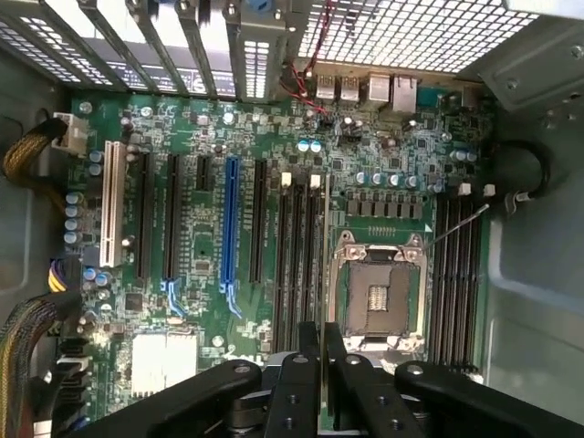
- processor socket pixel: (380,292)
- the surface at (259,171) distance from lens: 0.259 metres
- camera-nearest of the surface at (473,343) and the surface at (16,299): the surface at (16,299)
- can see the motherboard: yes
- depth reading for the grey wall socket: no grey wall socket in view
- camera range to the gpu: gpu not found
